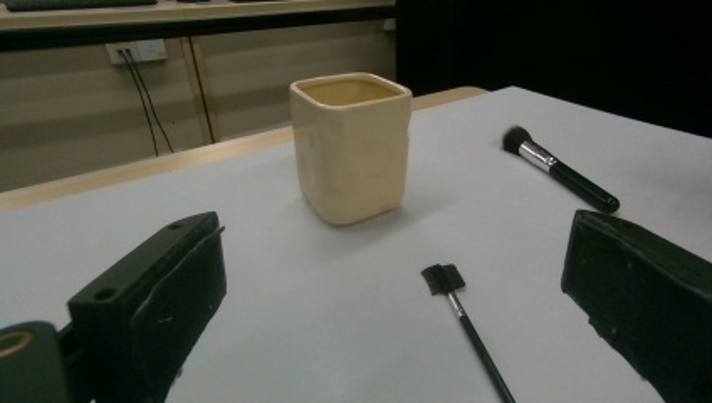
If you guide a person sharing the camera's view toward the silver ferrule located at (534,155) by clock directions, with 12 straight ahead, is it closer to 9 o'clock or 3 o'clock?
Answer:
3 o'clock
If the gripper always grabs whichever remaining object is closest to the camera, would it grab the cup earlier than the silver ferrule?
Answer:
yes
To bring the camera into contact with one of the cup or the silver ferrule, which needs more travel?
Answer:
the silver ferrule
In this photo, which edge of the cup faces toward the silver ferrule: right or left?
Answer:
right
